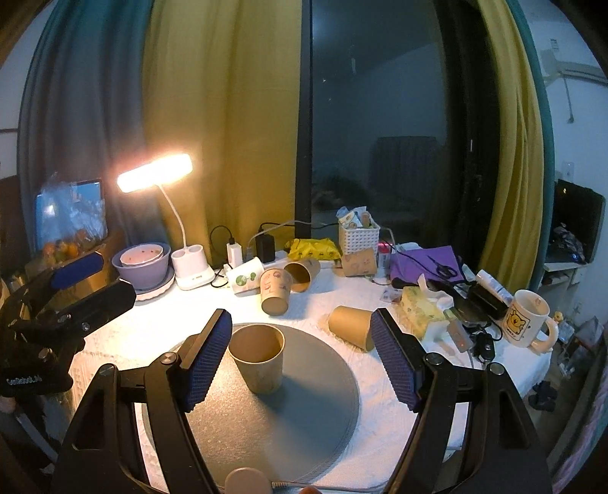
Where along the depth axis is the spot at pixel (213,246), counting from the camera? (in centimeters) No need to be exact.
Roughly 60 cm.
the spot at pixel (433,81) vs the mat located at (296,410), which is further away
The spot at pixel (433,81).
